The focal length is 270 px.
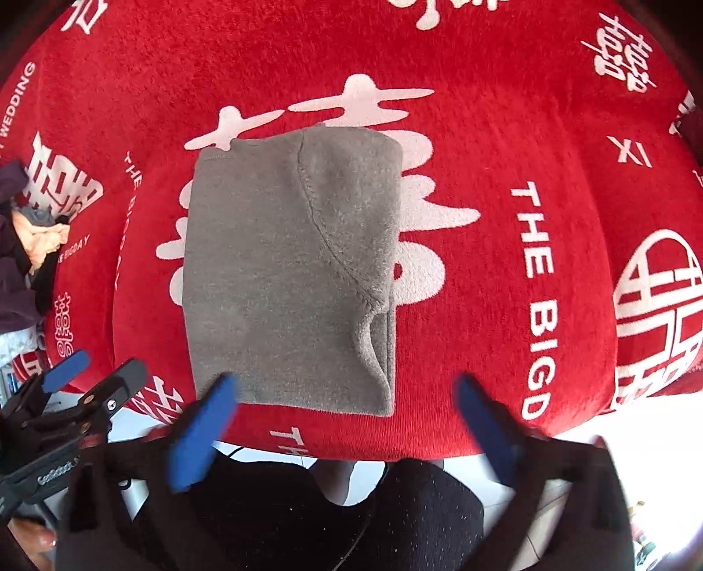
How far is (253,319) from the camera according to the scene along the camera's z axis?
8.82 inches

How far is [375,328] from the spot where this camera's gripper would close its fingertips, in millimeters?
82

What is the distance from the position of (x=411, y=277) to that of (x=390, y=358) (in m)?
0.072

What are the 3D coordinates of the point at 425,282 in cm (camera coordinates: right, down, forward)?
(6.8, -1.1, 23.0)

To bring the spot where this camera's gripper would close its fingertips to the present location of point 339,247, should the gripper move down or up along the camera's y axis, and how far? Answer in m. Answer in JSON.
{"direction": "up", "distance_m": 0.072}

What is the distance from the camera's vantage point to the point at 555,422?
0.209 metres

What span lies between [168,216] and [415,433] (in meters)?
0.425

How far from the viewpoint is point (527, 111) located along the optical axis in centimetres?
23.1

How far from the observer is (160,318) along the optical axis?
312 millimetres

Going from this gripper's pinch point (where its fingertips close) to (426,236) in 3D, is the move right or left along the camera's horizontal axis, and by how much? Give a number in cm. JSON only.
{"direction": "right", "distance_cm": 7.1}

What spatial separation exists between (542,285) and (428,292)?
4.55 inches

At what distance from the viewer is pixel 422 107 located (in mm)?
255

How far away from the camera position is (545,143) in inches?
8.71

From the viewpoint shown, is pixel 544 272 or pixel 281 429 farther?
pixel 281 429

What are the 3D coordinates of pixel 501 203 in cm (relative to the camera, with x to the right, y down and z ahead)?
(15.0, -8.9, 22.2)

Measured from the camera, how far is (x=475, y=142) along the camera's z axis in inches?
9.30

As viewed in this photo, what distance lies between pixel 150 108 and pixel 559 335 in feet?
2.005

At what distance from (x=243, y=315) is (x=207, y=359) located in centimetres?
6.1

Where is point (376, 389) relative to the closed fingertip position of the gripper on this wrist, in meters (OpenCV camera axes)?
(0.023, 0.038, 0.077)

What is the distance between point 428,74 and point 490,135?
12.1cm

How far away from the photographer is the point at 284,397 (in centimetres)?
22.1

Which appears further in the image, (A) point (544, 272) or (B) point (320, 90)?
(B) point (320, 90)

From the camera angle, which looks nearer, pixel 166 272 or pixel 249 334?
pixel 249 334

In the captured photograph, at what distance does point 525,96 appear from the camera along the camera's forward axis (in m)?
0.232

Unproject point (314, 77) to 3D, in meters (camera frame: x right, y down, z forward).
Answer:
(-0.042, -0.284, 0.271)
